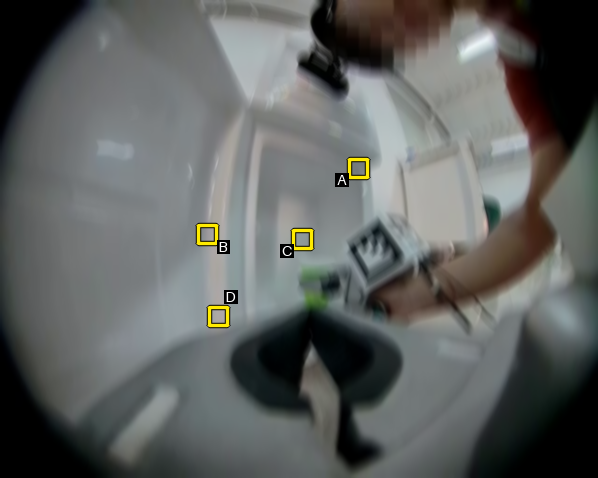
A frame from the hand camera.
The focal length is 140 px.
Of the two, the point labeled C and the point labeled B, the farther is the point labeled C.
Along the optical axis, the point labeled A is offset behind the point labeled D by 16.6 centimeters.
